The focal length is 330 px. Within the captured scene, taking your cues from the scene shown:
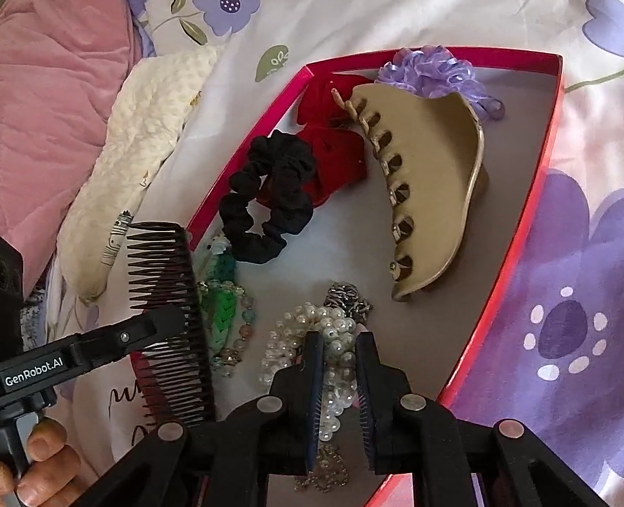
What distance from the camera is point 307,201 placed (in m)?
0.184

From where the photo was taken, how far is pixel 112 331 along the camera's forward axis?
147 millimetres

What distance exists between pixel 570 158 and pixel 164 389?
27.0 cm

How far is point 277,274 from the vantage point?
0.642ft

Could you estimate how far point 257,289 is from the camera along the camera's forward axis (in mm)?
200

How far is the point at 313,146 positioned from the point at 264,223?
58 millimetres

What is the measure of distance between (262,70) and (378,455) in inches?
15.30

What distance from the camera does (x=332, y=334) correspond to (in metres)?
0.126

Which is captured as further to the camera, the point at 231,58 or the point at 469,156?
the point at 231,58

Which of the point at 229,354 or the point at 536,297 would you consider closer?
the point at 536,297

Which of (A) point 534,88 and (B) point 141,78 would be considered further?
(B) point 141,78

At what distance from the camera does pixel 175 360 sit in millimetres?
184

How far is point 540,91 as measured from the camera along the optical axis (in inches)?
5.24

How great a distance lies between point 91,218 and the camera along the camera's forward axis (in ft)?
1.233

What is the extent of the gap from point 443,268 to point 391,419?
64 millimetres

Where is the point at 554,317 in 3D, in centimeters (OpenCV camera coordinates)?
(9.5, 2.5, 10.1)

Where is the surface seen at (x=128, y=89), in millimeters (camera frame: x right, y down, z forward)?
(-361, -315, 500)

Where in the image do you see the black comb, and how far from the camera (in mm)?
(170, 296), 195 mm

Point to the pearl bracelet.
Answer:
[297,333]
